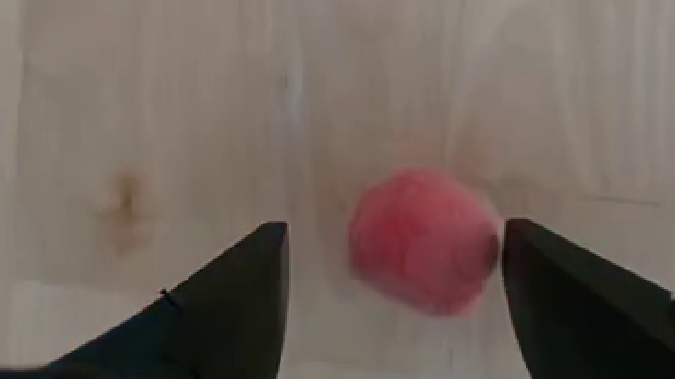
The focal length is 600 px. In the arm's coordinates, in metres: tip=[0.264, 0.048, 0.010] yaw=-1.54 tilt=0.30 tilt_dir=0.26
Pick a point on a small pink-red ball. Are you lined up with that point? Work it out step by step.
Small pink-red ball: at (425, 241)
Going straight down, the gripper lands at: (393, 232)
Error right in the picture: about 0.006 m
Error up in the picture: about -0.001 m
Picture right, in the arm's axes = (cos(yaw), sin(yaw)) = (cos(-1.54), sin(-1.54)) = (0.031, -1.000)
Picture up, in the arm's axes = (-sin(yaw), cos(yaw)) = (1.000, 0.031)
Move = error right * picture right + error up * picture up = 0.006 * (0.031, -1.000) + (-0.001) * (1.000, 0.031) = (-0.001, -0.006) m
New position = tip + move = (0.264, 0.048) + (-0.001, -0.006) = (0.263, 0.042) m
Distance to move = sqrt((-0.001)^2 + (-0.006)^2) = 0.006 m
Lined up (within 0.02 m)? 0.006 < 0.02, so yes
